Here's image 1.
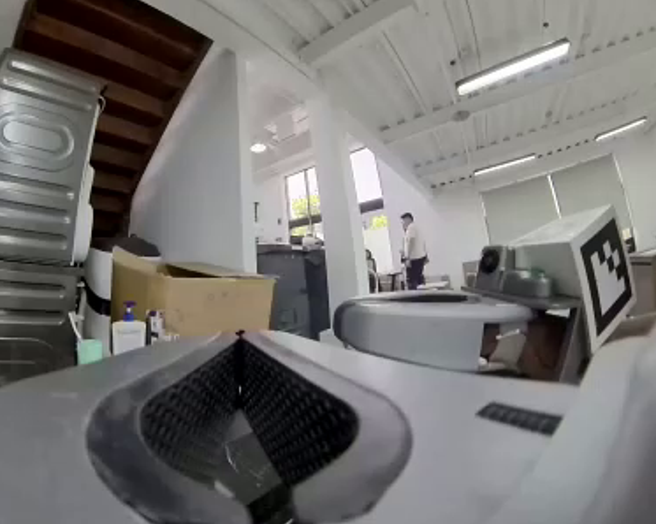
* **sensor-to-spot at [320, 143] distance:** 2.12 m.
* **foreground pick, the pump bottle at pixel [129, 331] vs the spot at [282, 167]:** The pump bottle at pixel [129, 331].
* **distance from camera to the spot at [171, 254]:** 1.72 m.
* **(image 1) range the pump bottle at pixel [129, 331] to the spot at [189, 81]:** 1.88 m.
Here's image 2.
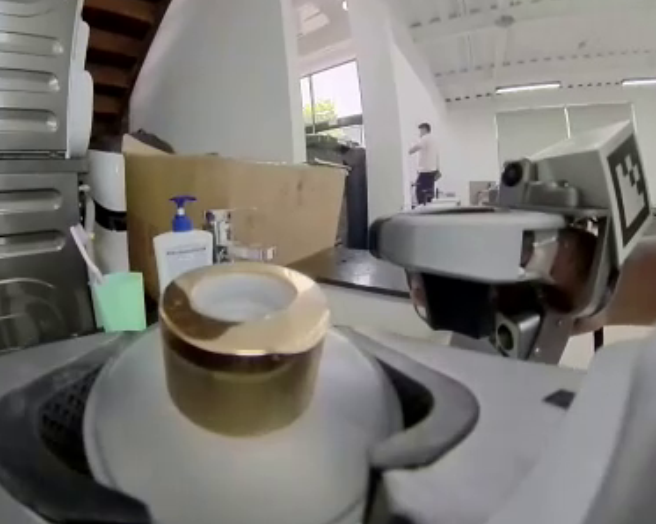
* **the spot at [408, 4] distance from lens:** 2.19 m.
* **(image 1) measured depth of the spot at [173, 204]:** 1.73 m.
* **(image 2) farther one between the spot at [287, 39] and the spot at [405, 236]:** The spot at [287, 39].
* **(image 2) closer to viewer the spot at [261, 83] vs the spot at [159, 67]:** The spot at [261, 83].
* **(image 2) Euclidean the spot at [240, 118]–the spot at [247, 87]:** 0.16 m.
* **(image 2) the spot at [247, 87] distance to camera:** 1.03 m.
